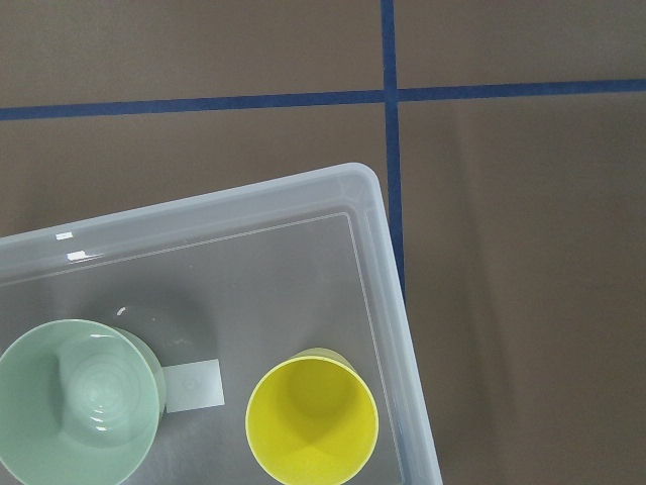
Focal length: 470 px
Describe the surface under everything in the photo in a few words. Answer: Brown surface with blue lines
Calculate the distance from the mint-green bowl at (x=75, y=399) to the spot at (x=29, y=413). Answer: It's about 3.0 centimeters.
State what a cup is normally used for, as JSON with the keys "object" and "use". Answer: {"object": "cup", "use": "holding drinks"}
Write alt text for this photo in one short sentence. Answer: A yellow cup and a pale green bowl sit in a translucent bin, seen from above.
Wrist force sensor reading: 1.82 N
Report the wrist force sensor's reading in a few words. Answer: 1.82 N
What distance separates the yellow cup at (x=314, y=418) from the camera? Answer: It's roughly 34.3 centimeters from the lens.
